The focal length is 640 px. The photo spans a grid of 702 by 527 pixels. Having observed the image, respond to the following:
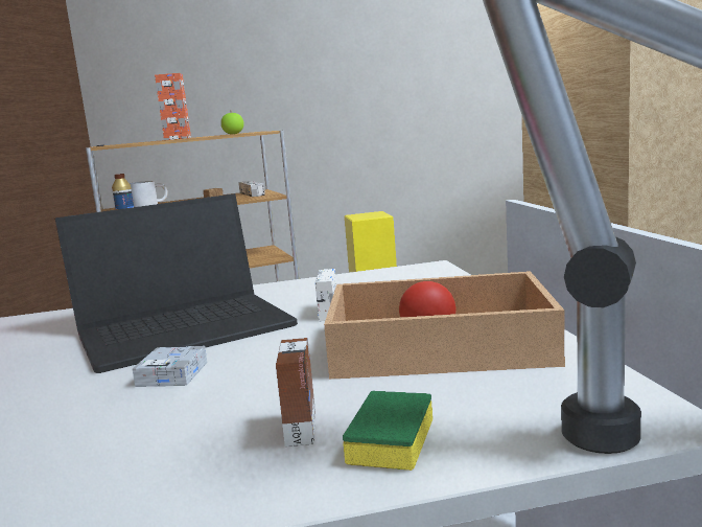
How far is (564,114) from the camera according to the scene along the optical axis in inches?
22.47

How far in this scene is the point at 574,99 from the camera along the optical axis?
1916 mm

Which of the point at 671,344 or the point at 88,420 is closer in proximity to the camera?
the point at 88,420

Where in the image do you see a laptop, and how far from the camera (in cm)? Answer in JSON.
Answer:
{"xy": [161, 279], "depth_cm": 117.0}

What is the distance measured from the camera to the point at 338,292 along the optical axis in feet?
3.17

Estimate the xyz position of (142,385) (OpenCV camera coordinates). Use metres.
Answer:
(-0.280, 0.164, 0.863)

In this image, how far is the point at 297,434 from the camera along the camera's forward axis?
0.67m

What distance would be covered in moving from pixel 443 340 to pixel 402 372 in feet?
0.22

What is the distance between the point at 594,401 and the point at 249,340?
1.847 ft

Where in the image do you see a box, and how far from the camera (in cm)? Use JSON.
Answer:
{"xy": [325, 291], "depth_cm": 106.6}

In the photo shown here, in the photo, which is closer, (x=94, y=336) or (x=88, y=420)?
(x=88, y=420)

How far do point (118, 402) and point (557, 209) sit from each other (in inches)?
23.00

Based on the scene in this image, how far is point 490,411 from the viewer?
0.71 m

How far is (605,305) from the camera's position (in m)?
0.58

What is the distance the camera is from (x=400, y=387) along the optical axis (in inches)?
31.20

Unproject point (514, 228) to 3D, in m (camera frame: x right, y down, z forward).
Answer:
(0.362, -0.077, 1.423)

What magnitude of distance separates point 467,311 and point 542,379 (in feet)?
0.77

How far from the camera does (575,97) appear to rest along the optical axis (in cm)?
190.9

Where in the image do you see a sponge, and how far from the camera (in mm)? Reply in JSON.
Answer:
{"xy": [389, 430], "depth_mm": 622}

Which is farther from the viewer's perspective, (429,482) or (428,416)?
(428,416)
